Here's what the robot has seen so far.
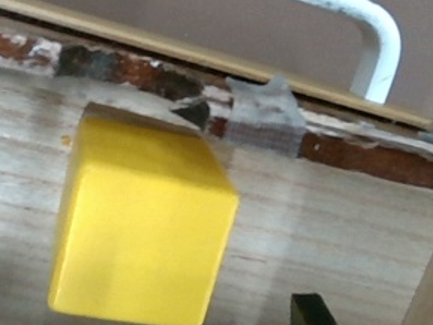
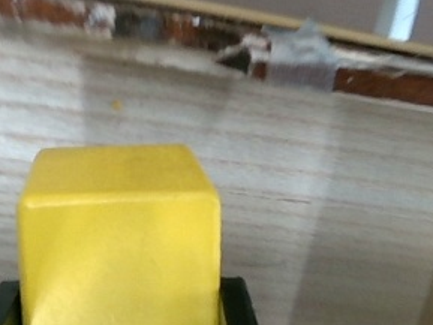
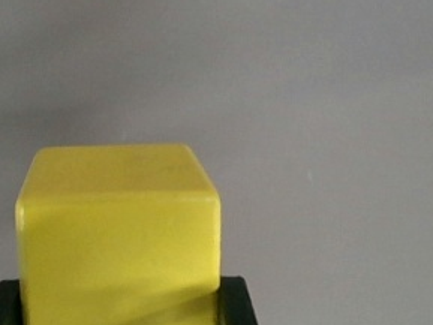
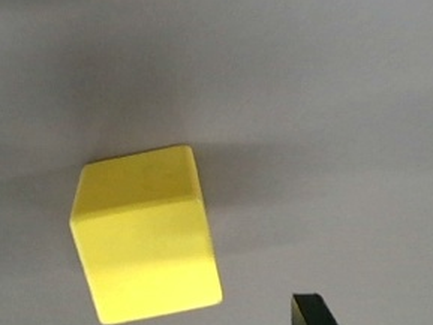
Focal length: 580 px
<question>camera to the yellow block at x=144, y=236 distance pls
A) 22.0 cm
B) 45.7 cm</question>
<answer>A) 22.0 cm</answer>
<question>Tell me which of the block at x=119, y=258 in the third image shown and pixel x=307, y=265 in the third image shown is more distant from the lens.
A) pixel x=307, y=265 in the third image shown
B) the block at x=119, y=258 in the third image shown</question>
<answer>A) pixel x=307, y=265 in the third image shown</answer>
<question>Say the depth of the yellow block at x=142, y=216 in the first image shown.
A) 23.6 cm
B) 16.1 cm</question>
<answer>B) 16.1 cm</answer>
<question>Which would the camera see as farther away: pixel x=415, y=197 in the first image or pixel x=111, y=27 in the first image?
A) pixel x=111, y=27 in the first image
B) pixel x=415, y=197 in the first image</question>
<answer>B) pixel x=415, y=197 in the first image</answer>
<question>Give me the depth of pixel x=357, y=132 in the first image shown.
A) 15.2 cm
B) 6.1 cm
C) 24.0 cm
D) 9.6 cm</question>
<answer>A) 15.2 cm</answer>
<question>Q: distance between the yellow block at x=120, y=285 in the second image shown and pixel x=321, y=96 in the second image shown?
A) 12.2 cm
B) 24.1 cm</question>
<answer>A) 12.2 cm</answer>
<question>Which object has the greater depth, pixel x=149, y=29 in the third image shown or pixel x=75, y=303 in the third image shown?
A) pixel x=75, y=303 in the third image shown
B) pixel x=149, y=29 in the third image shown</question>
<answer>B) pixel x=149, y=29 in the third image shown</answer>
